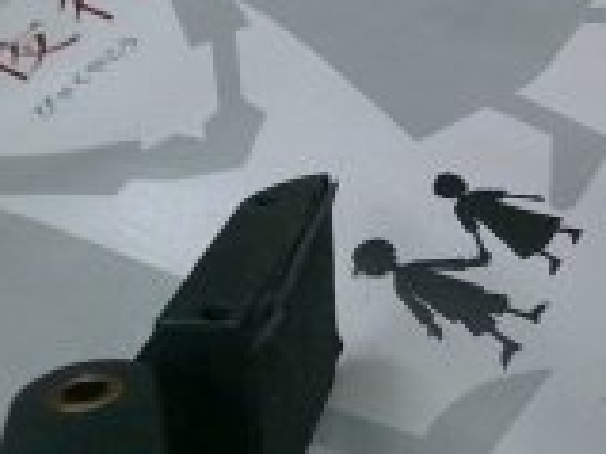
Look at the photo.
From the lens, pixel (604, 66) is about 0.124 meters away.
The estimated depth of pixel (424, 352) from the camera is 0.095 meters.
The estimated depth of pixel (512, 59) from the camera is 0.132 meters.
